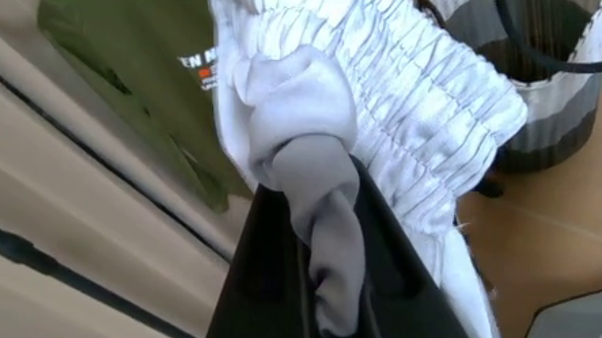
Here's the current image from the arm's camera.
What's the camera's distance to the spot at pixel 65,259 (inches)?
The spot at pixel 65,259 sits about 33 inches away.
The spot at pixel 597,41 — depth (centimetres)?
Roughly 86 centimetres.
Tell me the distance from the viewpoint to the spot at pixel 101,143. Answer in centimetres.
Its depth is about 77 centimetres.
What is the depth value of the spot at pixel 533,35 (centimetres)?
Approximately 123 centimetres.
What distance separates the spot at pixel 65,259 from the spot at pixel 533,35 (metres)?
Estimated: 1.27 metres.
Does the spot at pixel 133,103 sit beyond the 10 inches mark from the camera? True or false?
True
